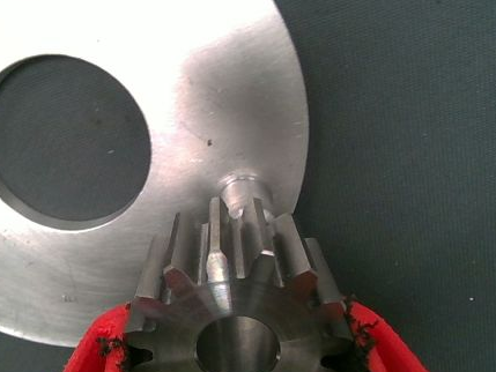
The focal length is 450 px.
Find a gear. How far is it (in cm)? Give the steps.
Pixel: (237, 310)
Endpoints: (140, 283), (345, 347)
Apparent size = √((345 - 140)² + (347 - 283)²) = 215 px
True size ≈ 3.9 cm
Distance from the camera = focal length × true size / apparent size = 450 × 3.9 / 215 = 8.2 cm
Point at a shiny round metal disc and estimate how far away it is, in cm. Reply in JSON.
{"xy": [162, 7], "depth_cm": 11.2}
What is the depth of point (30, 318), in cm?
14.5
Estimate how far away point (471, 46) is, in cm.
12.0
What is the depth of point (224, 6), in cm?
11.2
